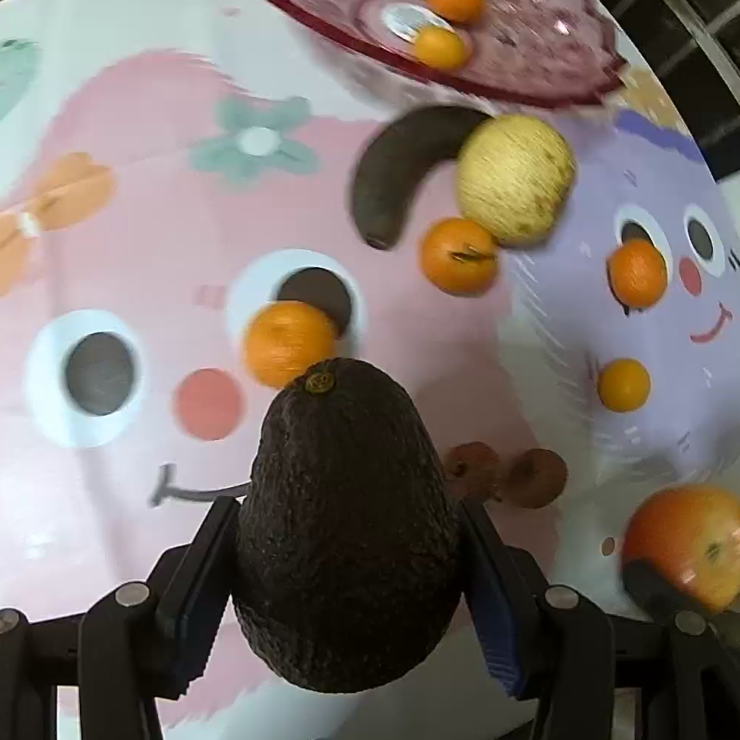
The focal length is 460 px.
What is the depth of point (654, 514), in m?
0.158
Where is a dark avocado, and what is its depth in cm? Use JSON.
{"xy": [345, 591], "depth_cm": 8.1}
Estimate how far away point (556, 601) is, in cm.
7.1
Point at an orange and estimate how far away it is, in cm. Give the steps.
Position in the image: (291, 335)
Endpoints: (246, 364), (325, 314)
Size in pixels = √((325 − 246)² + (364 − 314)²) = 93 px
True size ≈ 4.0 cm
Distance = focal length × true size / size in pixels = 460 × 4.0 / 93 = 19.8 cm
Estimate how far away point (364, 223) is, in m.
0.217
